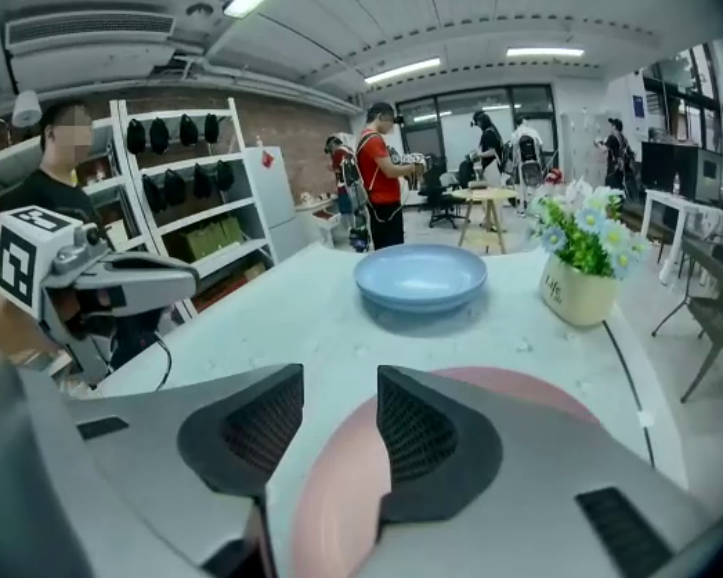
Depth comparison between the spot at (x=520, y=349) and the spot at (x=210, y=108): which is farther?
A. the spot at (x=210, y=108)
B. the spot at (x=520, y=349)

A.

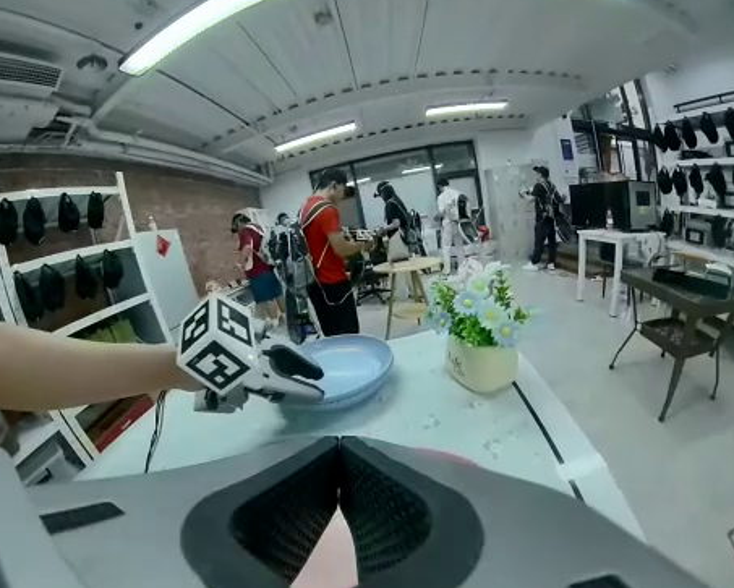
Depth comparison between the spot at (x=383, y=418) and the spot at (x=483, y=144): which is farther?
A. the spot at (x=383, y=418)
B. the spot at (x=483, y=144)

B.

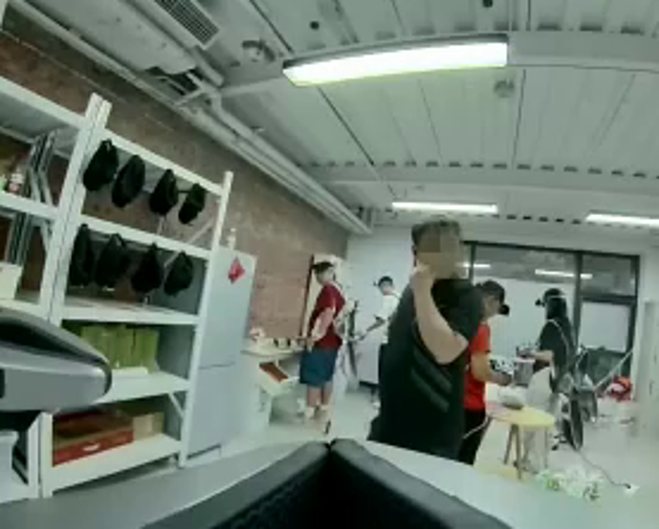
Depth comparison between the spot at (x=113, y=406) and the spot at (x=500, y=225): which is farther?
A. the spot at (x=113, y=406)
B. the spot at (x=500, y=225)

B.

